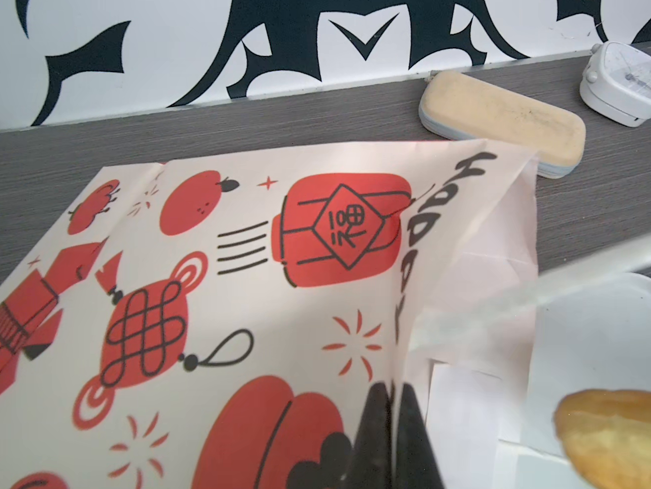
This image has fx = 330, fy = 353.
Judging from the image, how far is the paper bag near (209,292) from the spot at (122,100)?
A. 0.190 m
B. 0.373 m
B
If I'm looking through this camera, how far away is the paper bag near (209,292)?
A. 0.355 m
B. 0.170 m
B
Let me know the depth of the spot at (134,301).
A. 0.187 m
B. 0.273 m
A
